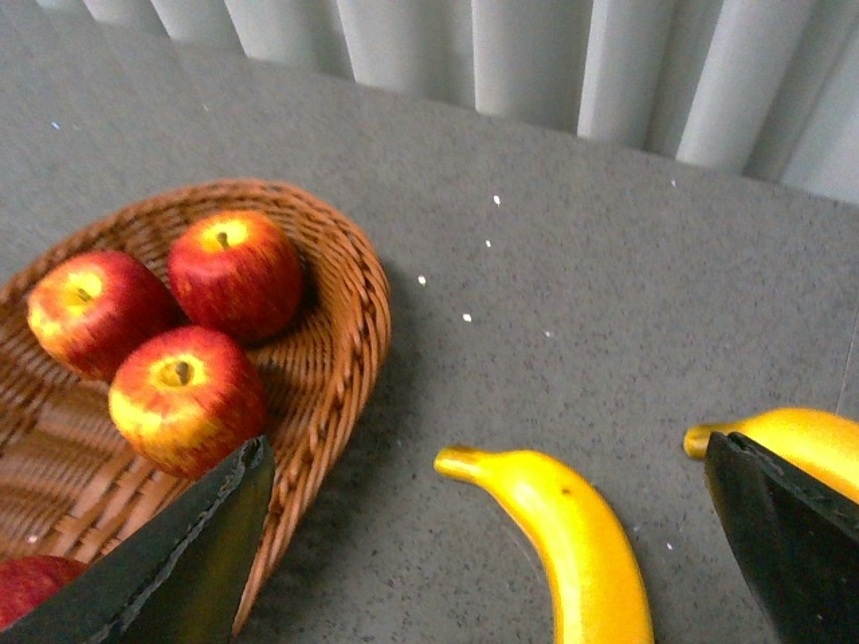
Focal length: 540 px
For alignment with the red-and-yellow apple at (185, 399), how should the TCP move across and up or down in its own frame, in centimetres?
Left 12.3 cm, then down 8.3 cm
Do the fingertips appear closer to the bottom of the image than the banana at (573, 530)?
No
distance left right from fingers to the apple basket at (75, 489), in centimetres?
Left 20.1 cm
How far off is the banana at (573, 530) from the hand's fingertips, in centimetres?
14.6 cm
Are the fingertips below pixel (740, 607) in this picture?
No
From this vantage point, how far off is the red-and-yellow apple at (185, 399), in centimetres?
24.8 cm
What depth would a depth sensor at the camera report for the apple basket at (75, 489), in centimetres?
28.7 cm
